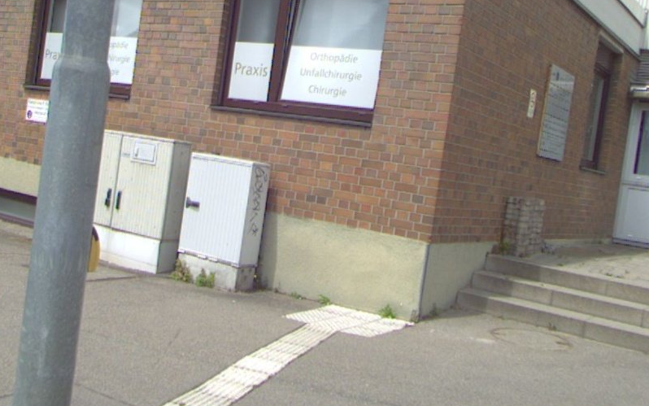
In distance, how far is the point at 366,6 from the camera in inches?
325

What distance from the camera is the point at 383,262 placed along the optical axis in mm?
7575

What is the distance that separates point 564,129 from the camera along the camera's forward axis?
1028cm

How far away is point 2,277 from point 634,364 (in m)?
5.54

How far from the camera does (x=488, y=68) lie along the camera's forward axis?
7.83 meters

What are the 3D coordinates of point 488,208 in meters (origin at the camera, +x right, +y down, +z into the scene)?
(1.66, 0.05, 8.46)

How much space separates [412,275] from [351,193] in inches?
37.8

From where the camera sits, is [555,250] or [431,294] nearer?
[431,294]

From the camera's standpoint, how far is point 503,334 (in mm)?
7377

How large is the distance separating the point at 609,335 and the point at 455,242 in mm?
1525

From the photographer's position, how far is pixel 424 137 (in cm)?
740

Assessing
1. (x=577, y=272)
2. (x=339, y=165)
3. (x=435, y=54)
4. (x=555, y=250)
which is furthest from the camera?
(x=555, y=250)

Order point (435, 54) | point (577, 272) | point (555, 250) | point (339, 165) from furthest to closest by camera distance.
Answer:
1. point (555, 250)
2. point (577, 272)
3. point (339, 165)
4. point (435, 54)

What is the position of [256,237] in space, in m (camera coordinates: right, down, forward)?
(-0.69, 0.34, 8.07)

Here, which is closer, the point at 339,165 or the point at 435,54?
the point at 435,54

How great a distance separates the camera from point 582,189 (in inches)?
456

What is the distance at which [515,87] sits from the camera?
8595mm

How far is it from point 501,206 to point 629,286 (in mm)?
1481

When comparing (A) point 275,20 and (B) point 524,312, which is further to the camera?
(A) point 275,20

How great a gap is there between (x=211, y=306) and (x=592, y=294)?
370 centimetres

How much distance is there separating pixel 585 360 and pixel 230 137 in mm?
4044

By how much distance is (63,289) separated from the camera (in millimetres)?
7120

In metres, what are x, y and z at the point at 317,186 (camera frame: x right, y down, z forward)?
(-0.08, -0.16, 7.98)
